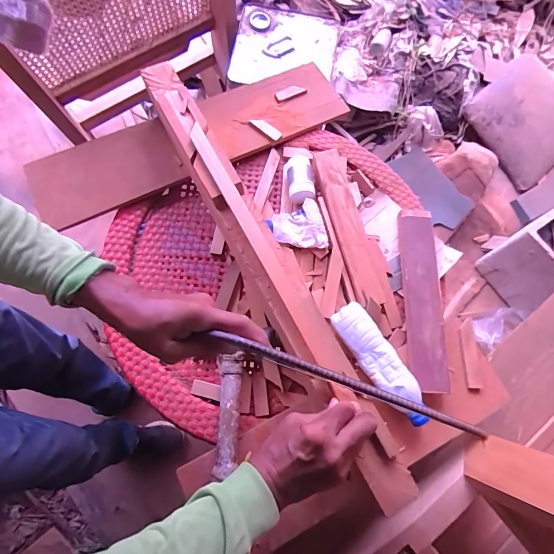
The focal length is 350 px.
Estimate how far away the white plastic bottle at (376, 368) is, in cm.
52.5
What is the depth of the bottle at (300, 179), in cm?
62.9
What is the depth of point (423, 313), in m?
0.569
